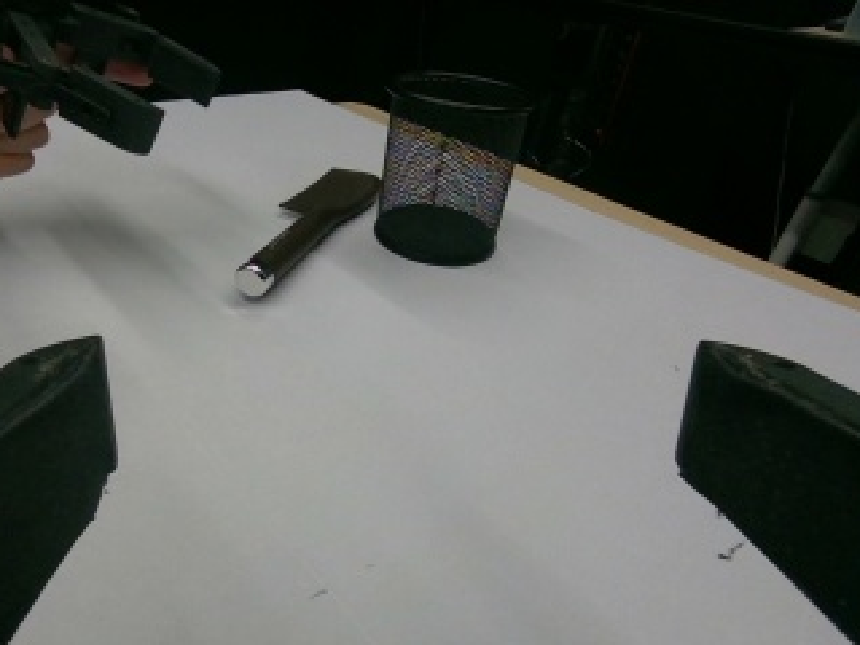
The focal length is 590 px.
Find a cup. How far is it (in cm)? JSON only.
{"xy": [458, 114], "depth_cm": 31.9}
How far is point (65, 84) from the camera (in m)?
0.25
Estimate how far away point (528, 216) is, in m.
0.45
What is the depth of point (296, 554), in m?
0.19
